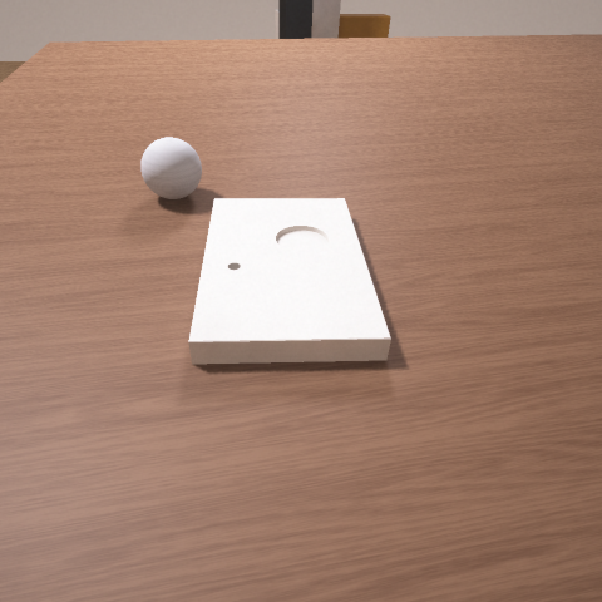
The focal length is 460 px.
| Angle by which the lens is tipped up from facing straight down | 52 degrees |
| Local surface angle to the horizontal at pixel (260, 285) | 0 degrees |
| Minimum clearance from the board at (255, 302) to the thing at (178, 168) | 2.9 cm |
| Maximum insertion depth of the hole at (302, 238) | 0.4 cm |
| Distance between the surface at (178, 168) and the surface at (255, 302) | 16.0 cm |
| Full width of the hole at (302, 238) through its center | 3.5 cm |
